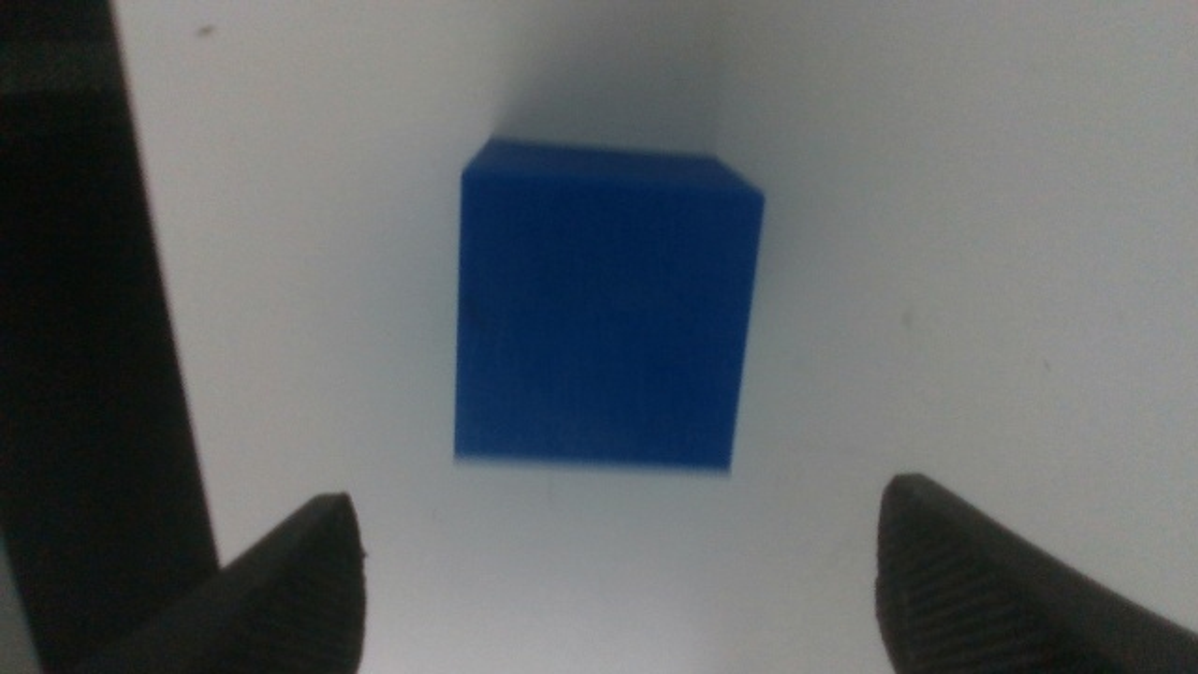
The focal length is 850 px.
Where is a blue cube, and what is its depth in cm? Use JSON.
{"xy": [609, 234], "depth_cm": 13.5}
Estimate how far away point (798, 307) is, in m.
0.193
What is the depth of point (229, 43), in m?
0.173
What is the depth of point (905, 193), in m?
0.186
